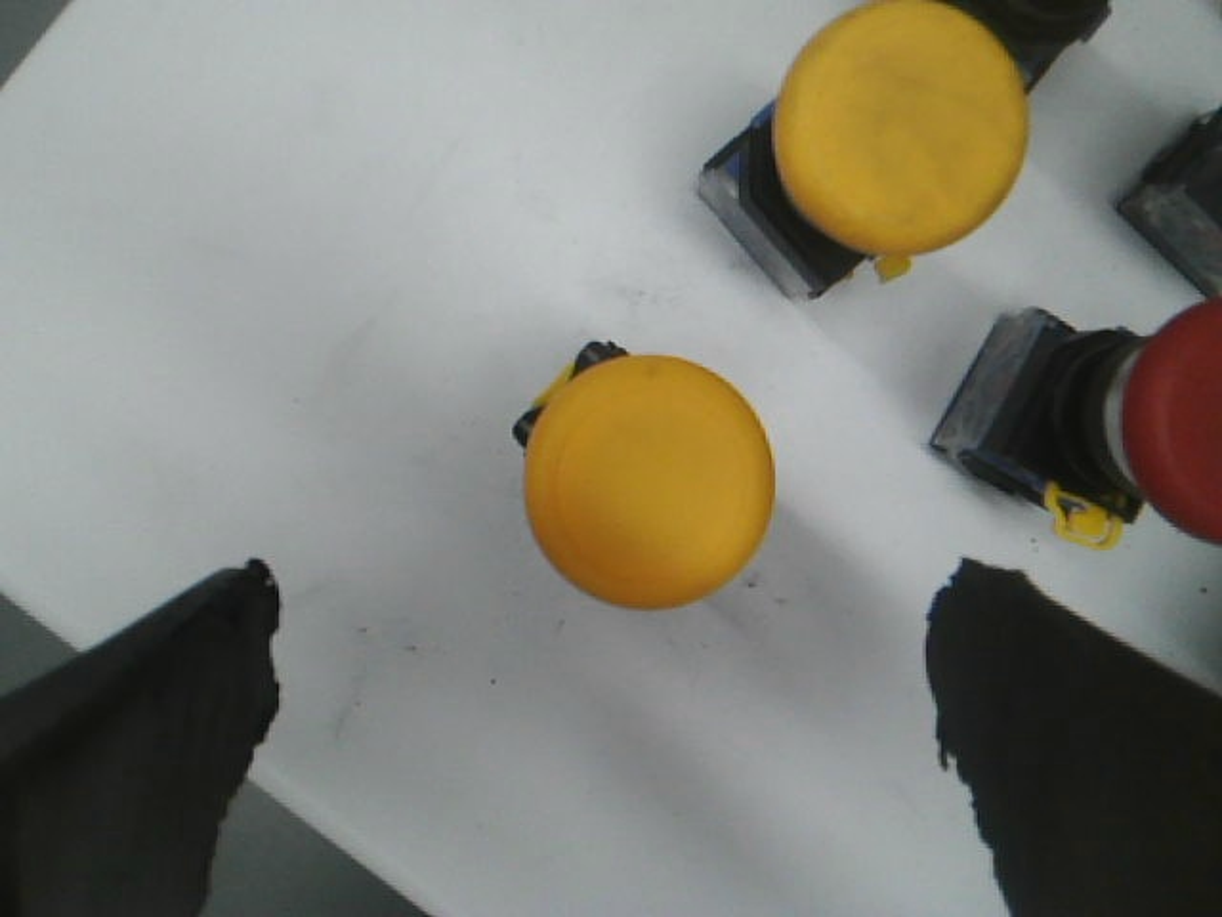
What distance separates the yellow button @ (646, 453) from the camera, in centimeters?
The z-distance from the camera to the yellow button @ (646, 453) is 13.9 centimeters.
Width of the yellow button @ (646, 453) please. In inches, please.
A gripper closing on the yellow button @ (646, 453) needs an opening of about 1.5 inches.
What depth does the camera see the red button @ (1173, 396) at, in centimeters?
In camera coordinates, the red button @ (1173, 396) has a depth of 14.2 centimeters.
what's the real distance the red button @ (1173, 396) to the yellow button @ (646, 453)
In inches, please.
The red button @ (1173, 396) and the yellow button @ (646, 453) sit about 3.1 inches from each other.
